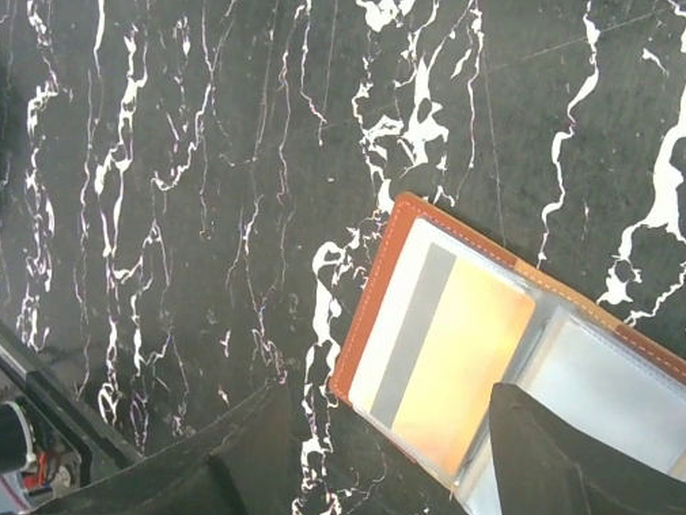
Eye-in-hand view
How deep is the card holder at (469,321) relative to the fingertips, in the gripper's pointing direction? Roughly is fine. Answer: 6 cm
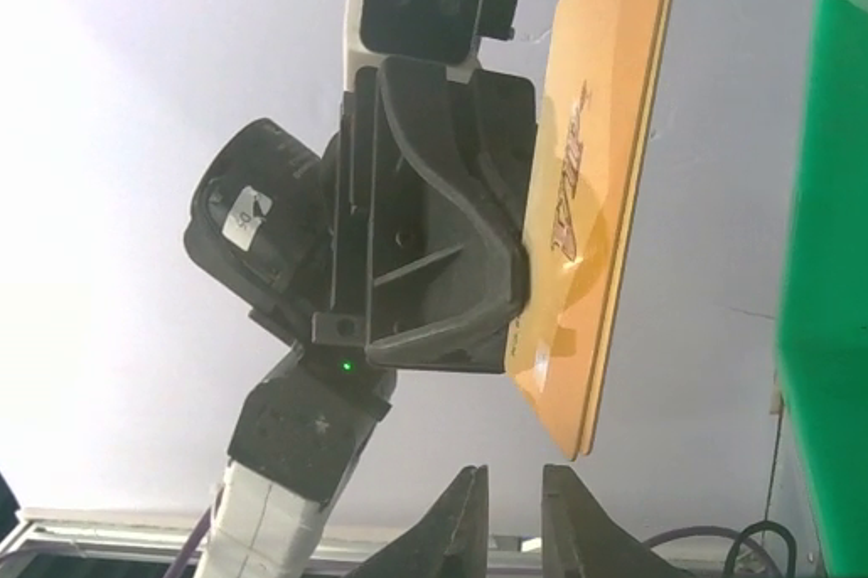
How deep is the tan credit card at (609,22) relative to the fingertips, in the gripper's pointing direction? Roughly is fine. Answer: 5 cm
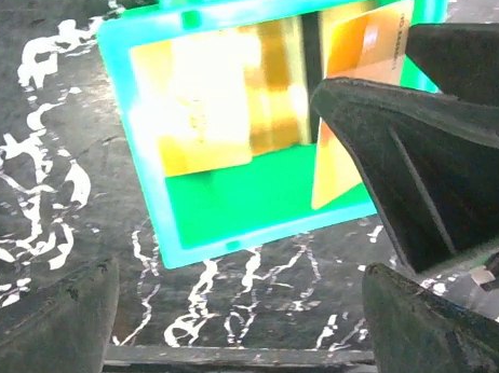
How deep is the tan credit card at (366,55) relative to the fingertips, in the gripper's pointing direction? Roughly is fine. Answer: 9 cm
